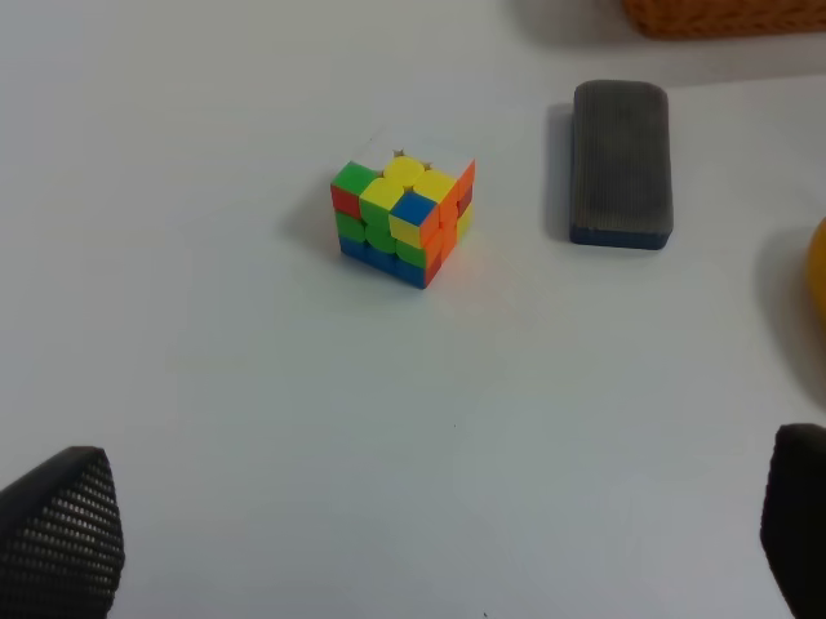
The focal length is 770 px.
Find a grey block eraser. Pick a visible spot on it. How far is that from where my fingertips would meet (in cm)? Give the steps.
Where the fingertips would meet: pixel (440, 513), depth: about 12.0 cm
Grey block eraser: pixel (622, 163), depth: about 38.5 cm
Forward = object depth - fingertip depth = 38.5 - 12.0 = 26.5 cm
Right of the fingertips: about 10.0 cm
Down from the fingertips: about -10.5 cm
Total distance = sqrt(forward^2 + right^2 + down^2) = sqrt(26.5^2 + 10.0^2 + (-10.5)^2) = 30.2 cm
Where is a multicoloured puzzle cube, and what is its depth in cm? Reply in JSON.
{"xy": [403, 219], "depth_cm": 32.6}
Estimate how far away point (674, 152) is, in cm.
39.6
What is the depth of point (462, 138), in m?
0.407
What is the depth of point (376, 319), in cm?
35.8
